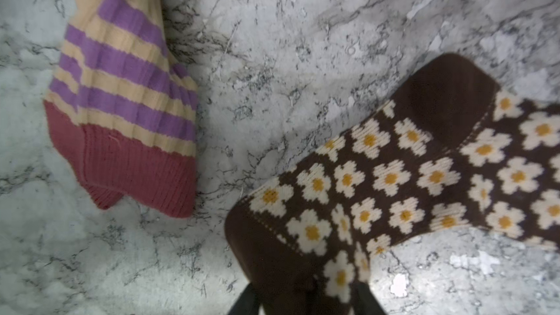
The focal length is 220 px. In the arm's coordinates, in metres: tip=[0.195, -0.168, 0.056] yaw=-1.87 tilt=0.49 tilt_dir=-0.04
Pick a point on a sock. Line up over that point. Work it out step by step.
Sock: pixel (123, 88)
Where the gripper would land: (312, 249)
Error right in the picture ≈ -0.092 m
Error up in the picture ≈ 0.089 m
Picture right, in the arm's axes = (cos(yaw), sin(yaw)) = (cos(-1.87), sin(-1.87)) = (-0.295, -0.956)
Picture up, in the arm's axes = (-sin(yaw), cos(yaw)) = (0.956, -0.295)
Move = error right × picture right + error up × picture up = -0.092 × (-0.295, -0.956) + 0.089 × (0.956, -0.295) = (0.112, 0.062) m
Goal = tip + move = (0.195, -0.168) + (0.112, 0.062) = (0.307, -0.106) m
Distance to move = √(0.112² + 0.062²) = 0.128 m
Already lined up (within 0.02 m)? 0.128 ≥ 0.02, so no
